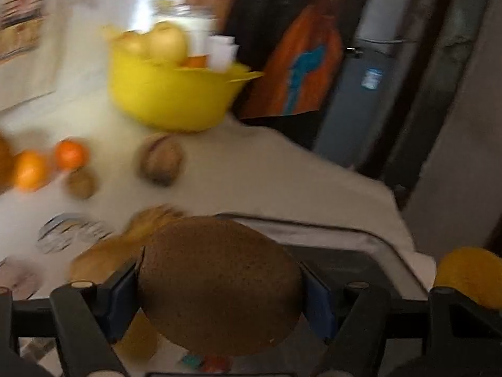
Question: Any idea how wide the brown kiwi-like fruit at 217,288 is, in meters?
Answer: 0.053 m

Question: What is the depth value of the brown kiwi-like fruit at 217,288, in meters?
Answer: 0.119 m

